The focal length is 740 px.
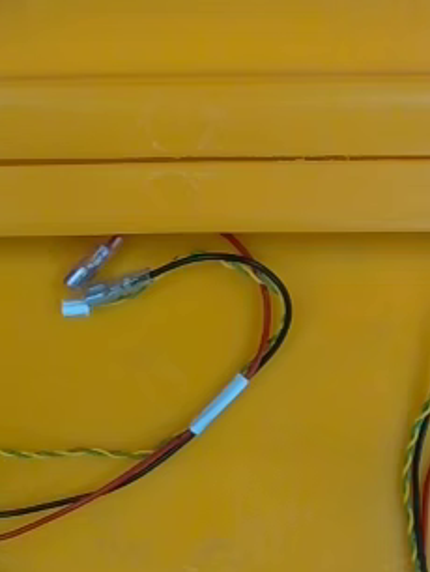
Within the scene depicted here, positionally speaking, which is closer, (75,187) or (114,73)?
(75,187)

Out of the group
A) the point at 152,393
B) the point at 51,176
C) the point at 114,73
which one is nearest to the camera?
the point at 51,176

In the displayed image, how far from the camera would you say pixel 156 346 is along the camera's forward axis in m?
0.23

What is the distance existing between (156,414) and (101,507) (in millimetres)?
38

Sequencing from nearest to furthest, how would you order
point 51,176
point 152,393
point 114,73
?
point 51,176 < point 114,73 < point 152,393

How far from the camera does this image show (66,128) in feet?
0.49

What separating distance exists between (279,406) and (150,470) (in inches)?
1.82

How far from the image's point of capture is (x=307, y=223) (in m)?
0.16

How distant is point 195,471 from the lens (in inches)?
9.38

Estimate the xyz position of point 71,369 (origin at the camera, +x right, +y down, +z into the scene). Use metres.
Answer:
(-0.045, 0.026, 0.227)

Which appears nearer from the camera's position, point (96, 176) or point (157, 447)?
point (96, 176)

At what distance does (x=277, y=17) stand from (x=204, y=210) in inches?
3.21

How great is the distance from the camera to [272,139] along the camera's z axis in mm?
154

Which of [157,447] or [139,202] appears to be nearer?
[139,202]

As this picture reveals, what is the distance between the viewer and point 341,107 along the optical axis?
0.503 ft

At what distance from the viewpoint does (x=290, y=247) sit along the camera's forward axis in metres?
0.22

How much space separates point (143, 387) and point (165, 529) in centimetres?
5.1

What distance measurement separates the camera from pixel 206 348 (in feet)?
0.75

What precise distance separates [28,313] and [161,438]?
5.8cm

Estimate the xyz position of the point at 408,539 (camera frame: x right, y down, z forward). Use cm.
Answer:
(6.4, 8.4, 24.8)

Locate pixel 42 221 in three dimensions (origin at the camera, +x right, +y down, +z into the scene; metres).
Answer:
(-0.037, -0.014, 0.154)

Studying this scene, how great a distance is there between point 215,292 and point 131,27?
80 mm

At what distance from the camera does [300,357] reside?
0.23 m
